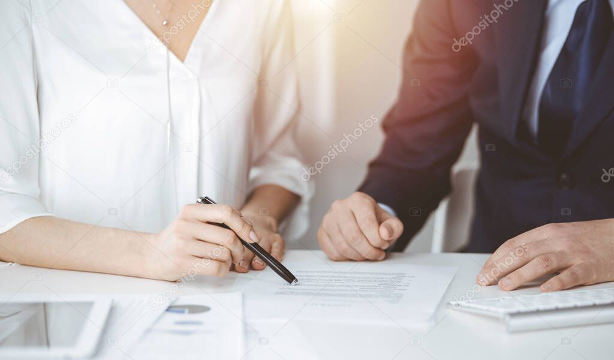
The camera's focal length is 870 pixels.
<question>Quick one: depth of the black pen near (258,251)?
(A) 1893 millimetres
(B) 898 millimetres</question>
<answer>B</answer>
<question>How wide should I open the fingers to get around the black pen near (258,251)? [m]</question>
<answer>0.010 metres</answer>
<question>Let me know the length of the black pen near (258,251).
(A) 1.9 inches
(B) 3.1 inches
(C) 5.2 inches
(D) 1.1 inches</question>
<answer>C</answer>
